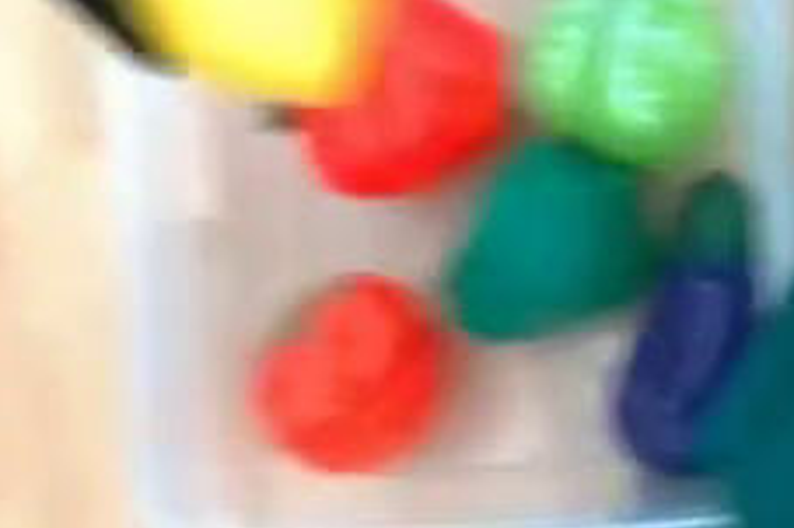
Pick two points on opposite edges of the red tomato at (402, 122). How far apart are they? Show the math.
Physical size ≈ 5.4 cm
Edges: (355, 194), (472, 19)
Size in the image = √((472 − 355)² + (194 − 19)²) = 211 px
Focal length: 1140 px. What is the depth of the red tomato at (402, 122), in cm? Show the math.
Distance = focal length × physical size ÷ size in the image = 1140 × 5.4 ÷ 211 = 29.2 cm
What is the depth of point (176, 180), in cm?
37.2
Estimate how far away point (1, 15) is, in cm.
40.4
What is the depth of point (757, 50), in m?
0.30
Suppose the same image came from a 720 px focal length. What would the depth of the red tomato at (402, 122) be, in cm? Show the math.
Distance = focal length × physical size ÷ size in the image = 720 × 5.4 ÷ 211 = 18.4 cm
